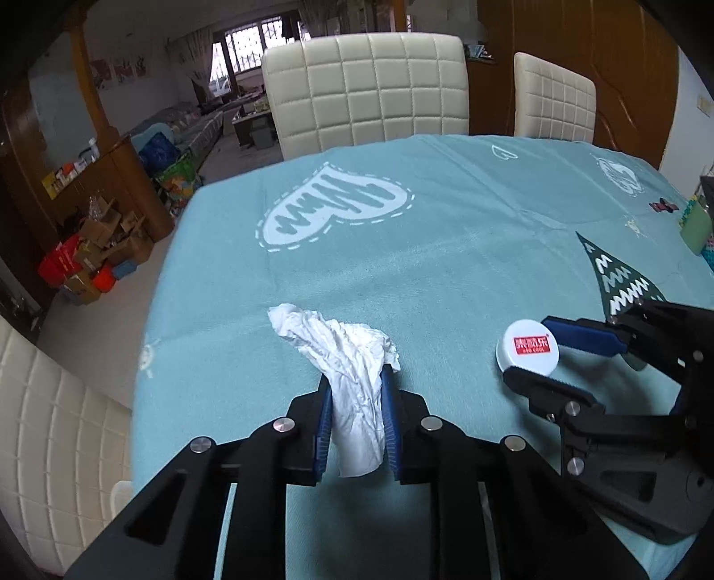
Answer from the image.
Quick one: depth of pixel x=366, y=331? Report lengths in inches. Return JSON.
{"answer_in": 5.1}
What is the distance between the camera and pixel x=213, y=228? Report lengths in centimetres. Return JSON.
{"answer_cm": 27.9}
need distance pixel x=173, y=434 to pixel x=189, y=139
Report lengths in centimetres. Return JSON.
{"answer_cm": 341.0}
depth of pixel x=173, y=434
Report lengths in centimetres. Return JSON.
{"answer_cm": 14.4}
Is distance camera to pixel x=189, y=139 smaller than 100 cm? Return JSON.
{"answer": false}
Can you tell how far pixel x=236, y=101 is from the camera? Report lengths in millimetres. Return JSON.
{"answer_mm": 3446}
